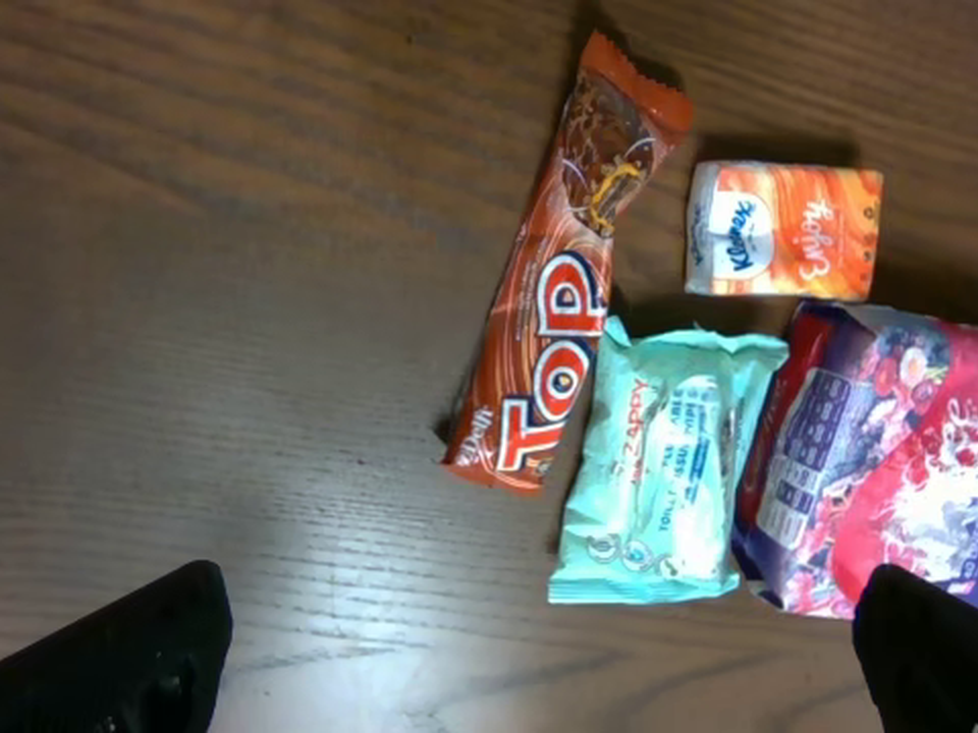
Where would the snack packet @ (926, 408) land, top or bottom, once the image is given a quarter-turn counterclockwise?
top
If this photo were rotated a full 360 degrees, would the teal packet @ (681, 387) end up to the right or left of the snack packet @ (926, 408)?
left
